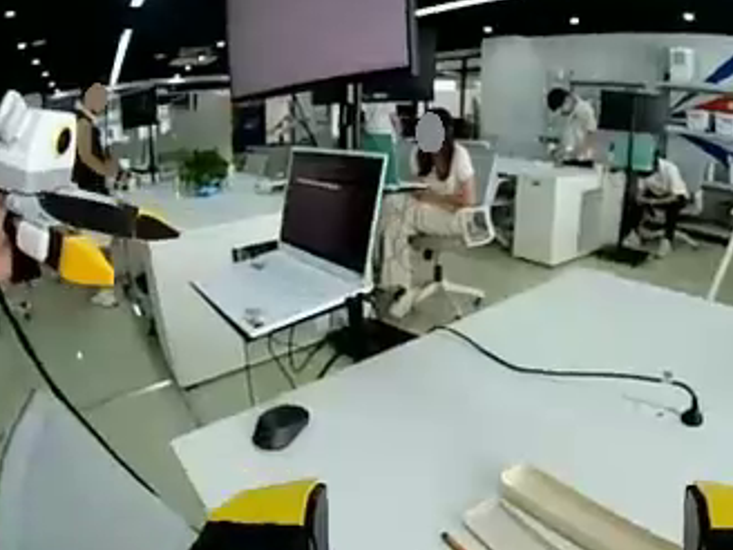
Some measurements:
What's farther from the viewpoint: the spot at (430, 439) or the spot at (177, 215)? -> The spot at (177, 215)
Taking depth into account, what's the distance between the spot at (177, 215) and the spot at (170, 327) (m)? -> 0.7 meters
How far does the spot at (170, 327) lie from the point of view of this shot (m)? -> 2.3 meters
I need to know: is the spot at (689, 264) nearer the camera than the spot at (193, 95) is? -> Yes
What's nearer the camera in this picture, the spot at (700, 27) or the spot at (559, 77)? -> The spot at (700, 27)
